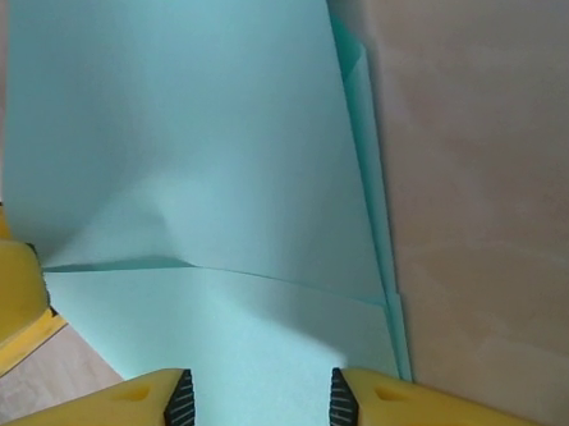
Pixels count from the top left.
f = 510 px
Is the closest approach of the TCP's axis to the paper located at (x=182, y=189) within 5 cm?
Yes.
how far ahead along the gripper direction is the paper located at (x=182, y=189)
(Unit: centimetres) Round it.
4
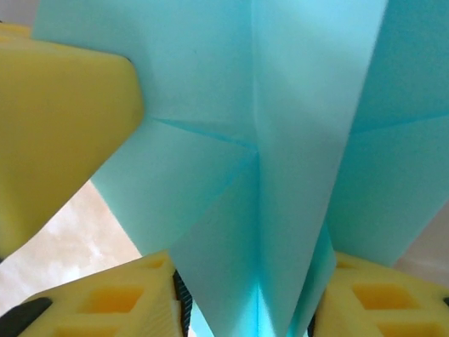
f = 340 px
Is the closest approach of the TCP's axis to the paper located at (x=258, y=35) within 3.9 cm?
No.
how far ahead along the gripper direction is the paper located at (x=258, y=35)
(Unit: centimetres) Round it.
1
